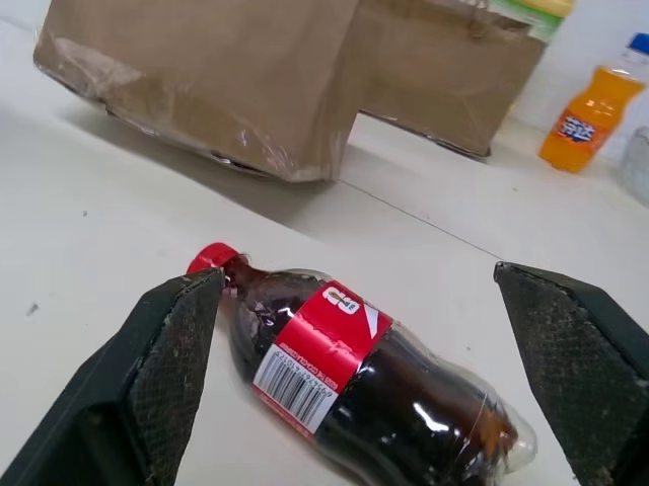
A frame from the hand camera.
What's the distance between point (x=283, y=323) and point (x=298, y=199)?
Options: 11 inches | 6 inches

6 inches

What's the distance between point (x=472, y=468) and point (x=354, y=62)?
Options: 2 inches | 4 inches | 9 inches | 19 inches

9 inches

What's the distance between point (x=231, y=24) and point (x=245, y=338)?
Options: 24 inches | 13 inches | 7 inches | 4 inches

7 inches

